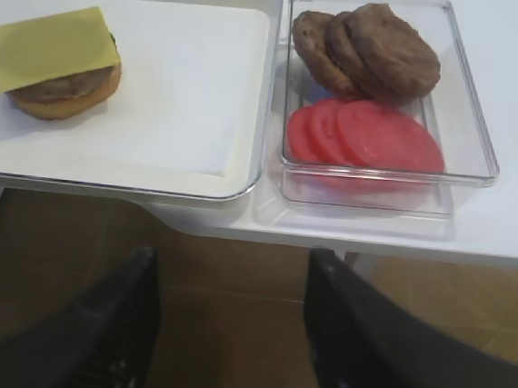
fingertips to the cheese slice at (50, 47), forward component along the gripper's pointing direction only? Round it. Roughly 26 cm
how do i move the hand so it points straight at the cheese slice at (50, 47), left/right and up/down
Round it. Left: 14 cm and up: 4 cm
